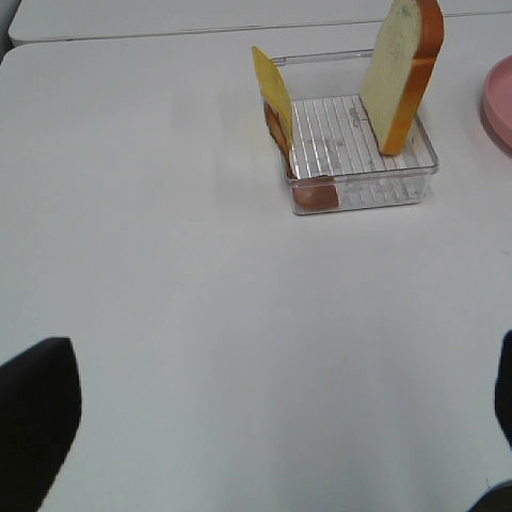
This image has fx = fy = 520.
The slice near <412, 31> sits 41 cm from the gripper's fingertips.
